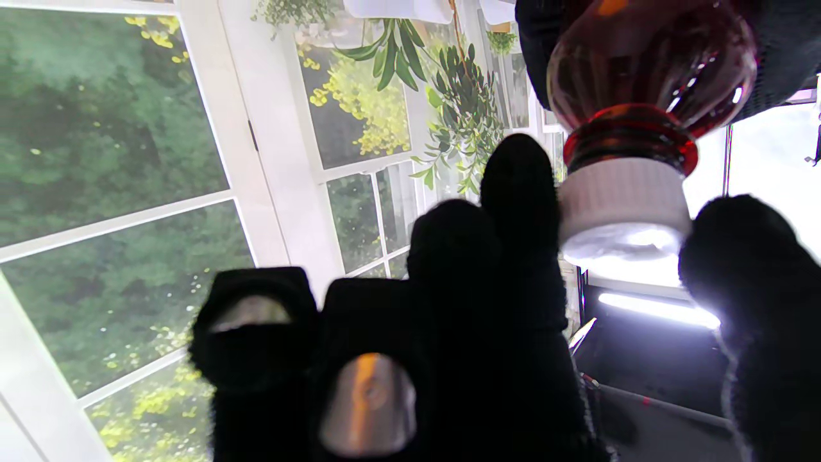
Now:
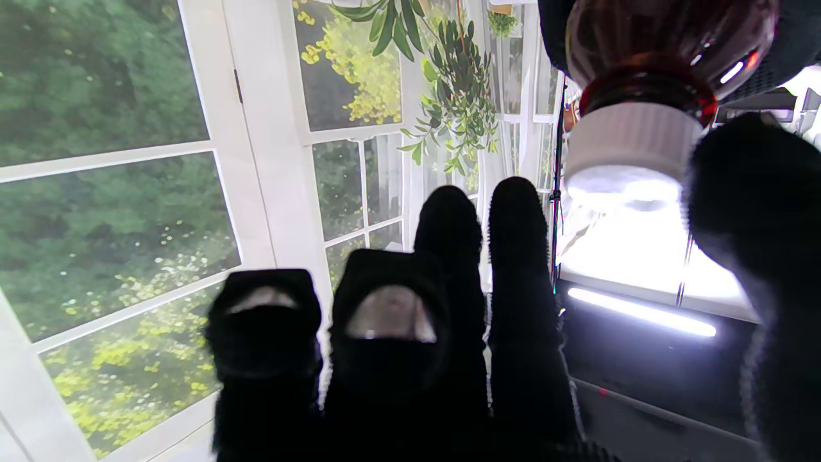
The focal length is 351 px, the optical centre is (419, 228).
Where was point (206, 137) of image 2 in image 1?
[227, 187]
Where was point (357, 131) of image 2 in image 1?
[368, 164]
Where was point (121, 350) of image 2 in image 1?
[160, 398]
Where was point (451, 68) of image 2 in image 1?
[455, 92]
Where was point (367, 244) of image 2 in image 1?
[387, 272]
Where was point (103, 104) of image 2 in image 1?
[130, 168]
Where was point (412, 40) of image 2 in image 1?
[415, 70]
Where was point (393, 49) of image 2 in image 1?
[397, 81]
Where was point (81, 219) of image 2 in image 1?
[116, 277]
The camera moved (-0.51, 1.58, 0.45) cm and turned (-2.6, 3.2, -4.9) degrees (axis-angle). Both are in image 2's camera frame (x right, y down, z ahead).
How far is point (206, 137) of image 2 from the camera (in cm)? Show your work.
Same point in image 1: (227, 187)
Lens distortion: small
Without the rotation = (227, 187) rotated by (2.6, -3.2, 4.9) degrees = (204, 151)
Shift in y = 151 - 137 = 14 px
Pixels from centre = 151 - 228 = -77 px
Depth = (focal length * move down - pixels from centre * move ahead) / shift = (351 * 1.58 - (-77) * 0.45) / 14 = (554.58 - (-34.65)) / 14 = 589.23 / 14 = 42.1 cm
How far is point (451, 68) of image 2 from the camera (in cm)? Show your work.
Same point in image 1: (455, 92)
Lens distortion: small
Without the rotation = (455, 92) rotated by (2.6, -3.2, 4.9) degrees = (448, 77)
Shift in y = 77 - 68 = 9 px, too small to triangulate
Estimated depth: about 74.6 cm
